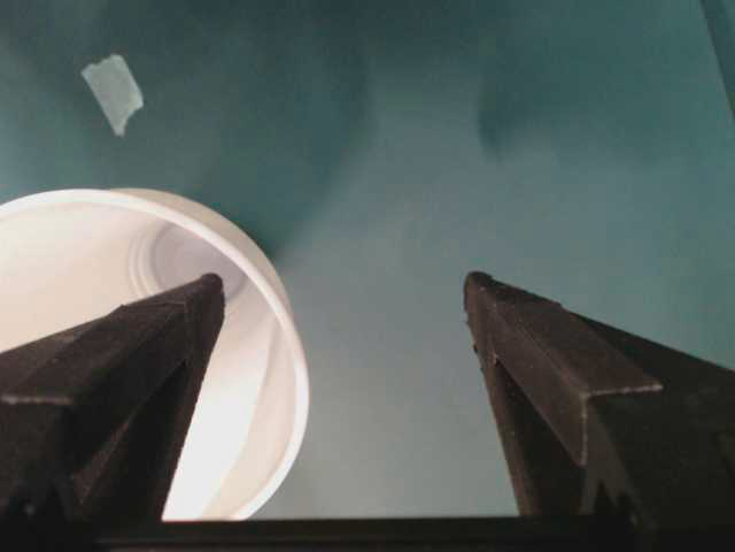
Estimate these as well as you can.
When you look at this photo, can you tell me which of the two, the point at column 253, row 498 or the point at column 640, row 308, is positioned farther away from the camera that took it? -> The point at column 640, row 308.
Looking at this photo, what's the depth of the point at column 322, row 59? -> 7.9in.
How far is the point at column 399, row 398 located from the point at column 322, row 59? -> 4.1in.
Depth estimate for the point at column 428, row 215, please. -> 8.5in.
